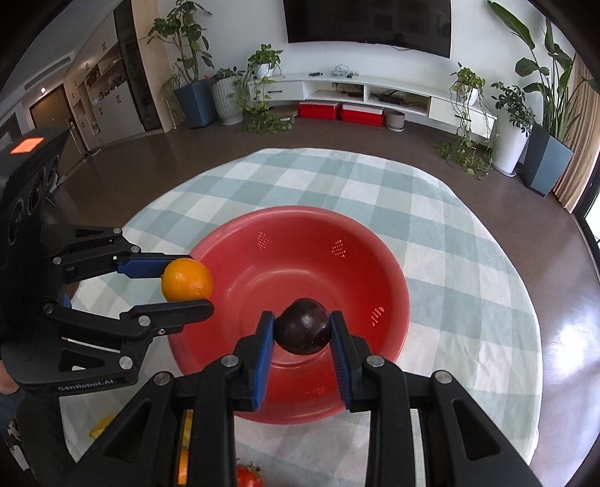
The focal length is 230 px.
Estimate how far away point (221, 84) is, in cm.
150.6
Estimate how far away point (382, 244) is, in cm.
18.9
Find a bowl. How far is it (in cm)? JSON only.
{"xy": [269, 257], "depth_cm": 24.3}
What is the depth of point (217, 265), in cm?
21.4
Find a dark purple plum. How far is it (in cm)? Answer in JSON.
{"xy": [303, 328], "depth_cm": 10.4}
